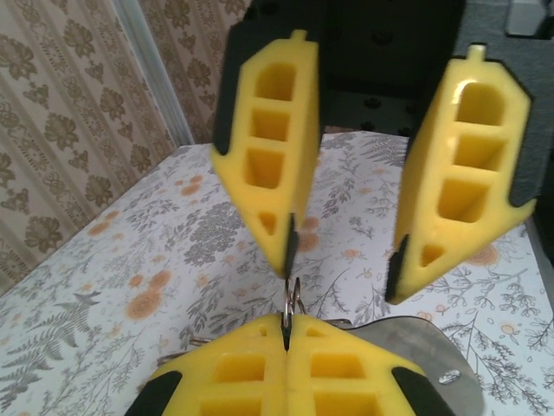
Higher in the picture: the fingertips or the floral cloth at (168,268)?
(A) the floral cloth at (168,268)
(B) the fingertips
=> A
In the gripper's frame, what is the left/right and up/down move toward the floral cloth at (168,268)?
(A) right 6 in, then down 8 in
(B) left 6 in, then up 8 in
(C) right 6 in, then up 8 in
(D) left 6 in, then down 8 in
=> D
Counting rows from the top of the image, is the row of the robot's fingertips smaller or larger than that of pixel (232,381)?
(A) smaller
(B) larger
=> A
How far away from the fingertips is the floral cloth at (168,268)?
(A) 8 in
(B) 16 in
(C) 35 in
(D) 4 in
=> B
